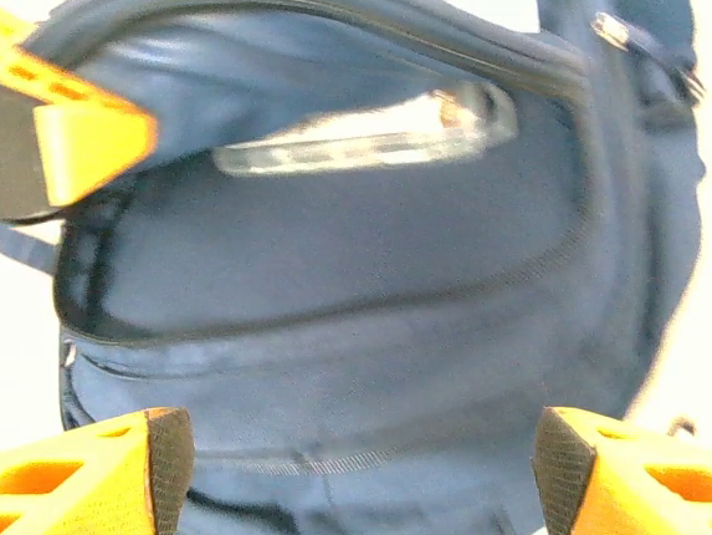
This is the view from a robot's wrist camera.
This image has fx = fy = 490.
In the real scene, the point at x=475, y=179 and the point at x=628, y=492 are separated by 0.169 m, point to point.
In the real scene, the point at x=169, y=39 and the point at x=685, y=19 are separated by 0.250 m, point to point.
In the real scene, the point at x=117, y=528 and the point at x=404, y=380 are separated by 0.143 m, point to point.
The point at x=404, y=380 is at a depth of 0.202 m.
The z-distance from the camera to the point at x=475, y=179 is 0.217 m.
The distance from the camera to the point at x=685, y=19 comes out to 0.243 m.
